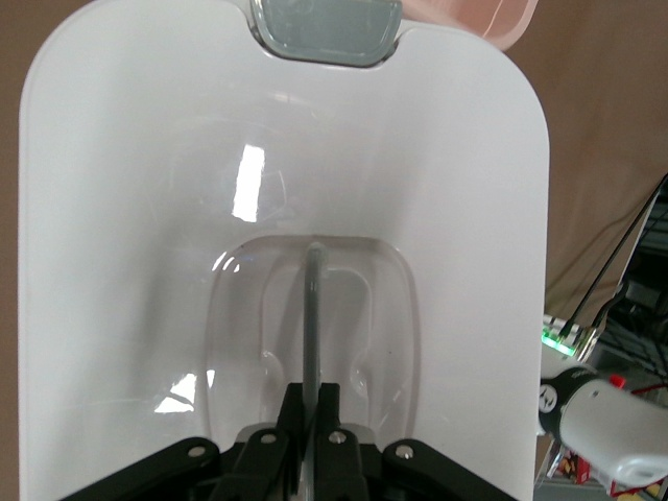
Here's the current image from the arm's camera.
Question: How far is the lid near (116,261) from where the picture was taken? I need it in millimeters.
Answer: 172 millimeters

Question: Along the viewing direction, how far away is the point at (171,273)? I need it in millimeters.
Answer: 185 millimeters

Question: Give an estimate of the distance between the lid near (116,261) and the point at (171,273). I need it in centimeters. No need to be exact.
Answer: 2 centimeters

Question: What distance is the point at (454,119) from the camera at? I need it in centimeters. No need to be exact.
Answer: 19 centimeters

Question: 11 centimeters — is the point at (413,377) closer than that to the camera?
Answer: No

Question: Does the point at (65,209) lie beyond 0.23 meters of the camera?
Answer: No

